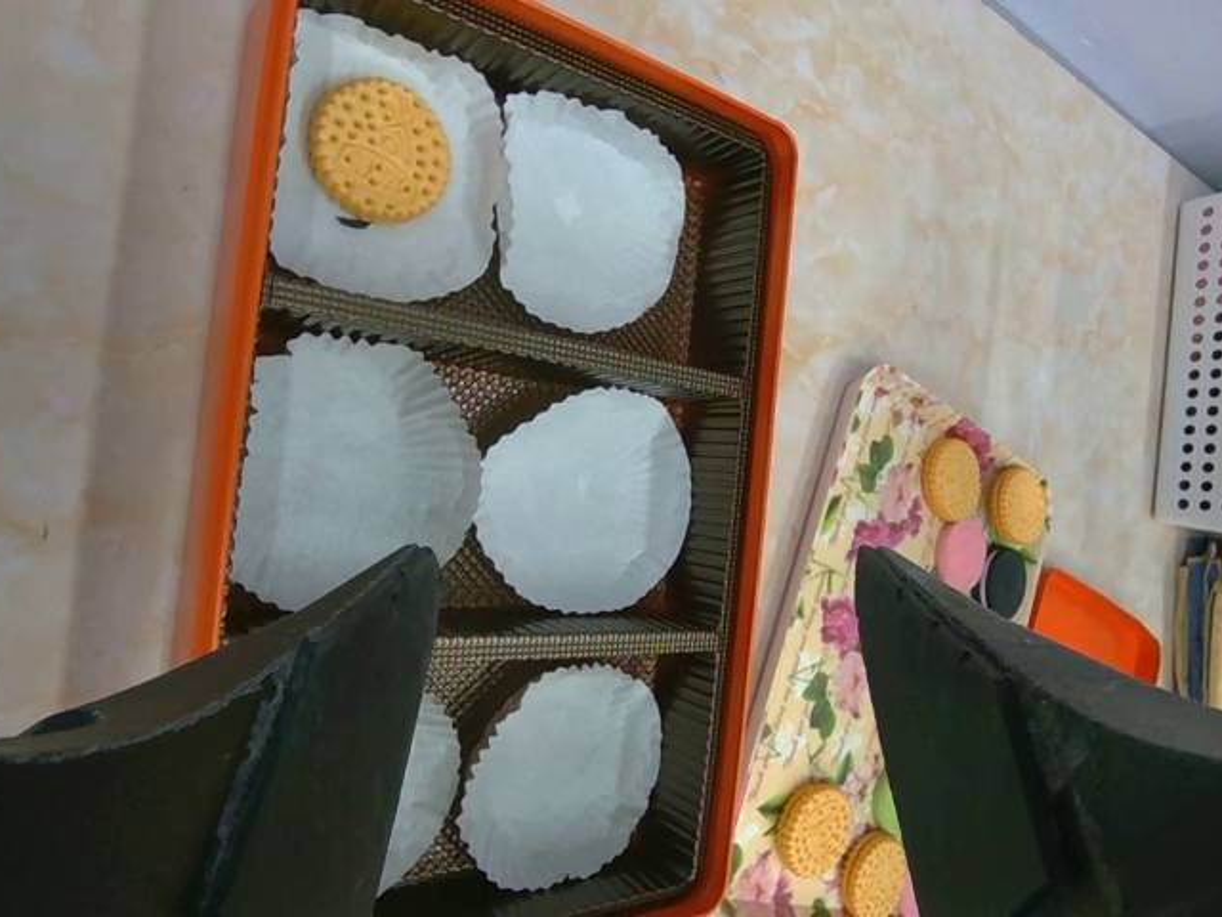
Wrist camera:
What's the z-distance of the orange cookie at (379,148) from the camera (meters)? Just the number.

0.282

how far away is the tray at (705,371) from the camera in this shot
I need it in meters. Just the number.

0.331

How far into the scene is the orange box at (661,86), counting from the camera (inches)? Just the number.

12.3

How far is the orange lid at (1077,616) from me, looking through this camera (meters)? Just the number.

0.606

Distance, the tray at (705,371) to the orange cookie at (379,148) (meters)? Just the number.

0.145

